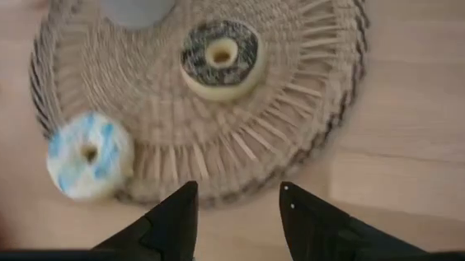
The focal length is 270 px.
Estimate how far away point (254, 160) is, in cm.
24.5
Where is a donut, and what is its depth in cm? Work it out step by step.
Position in the image: (223, 48)
Opposite edges: (180, 60), (264, 60)
Span in the image = 264 − 180 = 84 px
Physical span ≈ 7.8 cm
Distance = focal length × physical span ÷ span in the image = 270 × 7.8 ÷ 84 = 25.1 cm
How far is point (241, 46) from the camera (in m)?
0.245
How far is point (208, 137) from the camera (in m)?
0.261
